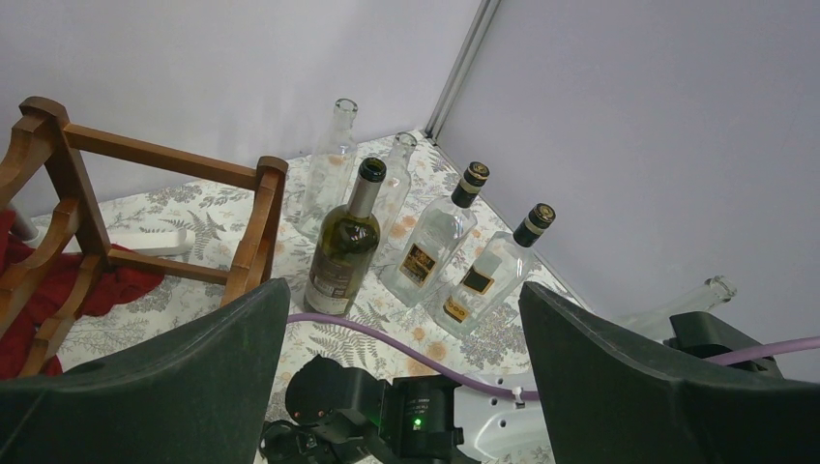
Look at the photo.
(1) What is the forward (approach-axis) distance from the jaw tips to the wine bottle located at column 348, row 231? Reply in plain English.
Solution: 233 millimetres.
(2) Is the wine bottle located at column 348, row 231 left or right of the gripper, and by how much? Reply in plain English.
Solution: It's 72 millimetres left.
